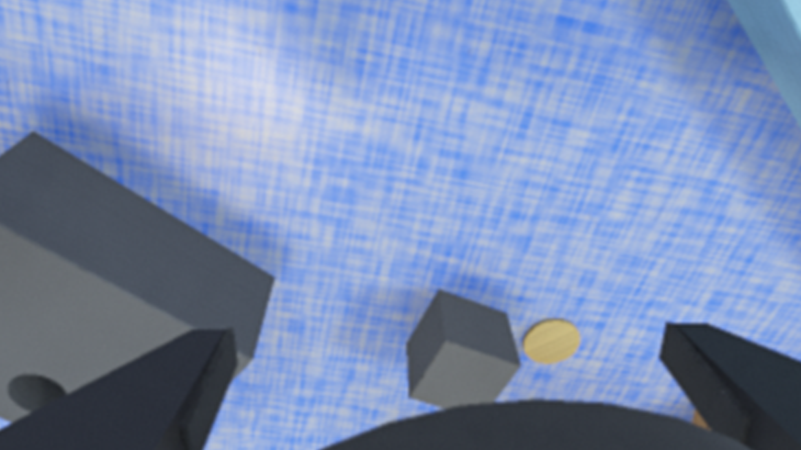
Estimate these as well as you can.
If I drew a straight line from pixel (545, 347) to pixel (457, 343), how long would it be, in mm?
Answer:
~47 millimeters
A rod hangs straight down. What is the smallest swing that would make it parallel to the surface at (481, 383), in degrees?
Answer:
~90 degrees
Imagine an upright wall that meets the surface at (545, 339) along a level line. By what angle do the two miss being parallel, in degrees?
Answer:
~89 degrees
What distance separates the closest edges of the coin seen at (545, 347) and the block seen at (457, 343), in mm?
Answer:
~10 millimeters
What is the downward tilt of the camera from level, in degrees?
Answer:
~59 degrees
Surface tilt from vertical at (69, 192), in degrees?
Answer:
~0 degrees
